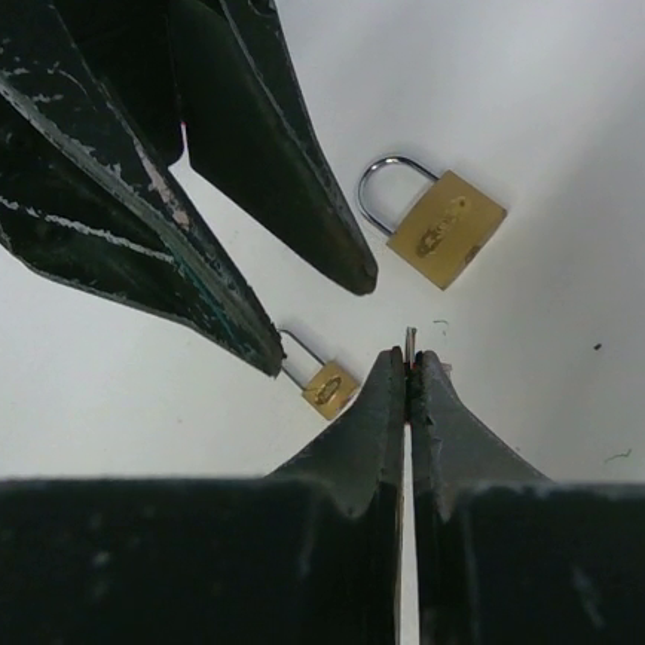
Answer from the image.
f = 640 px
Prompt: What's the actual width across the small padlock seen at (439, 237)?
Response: 6 cm

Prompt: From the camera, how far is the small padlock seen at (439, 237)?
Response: 42 cm

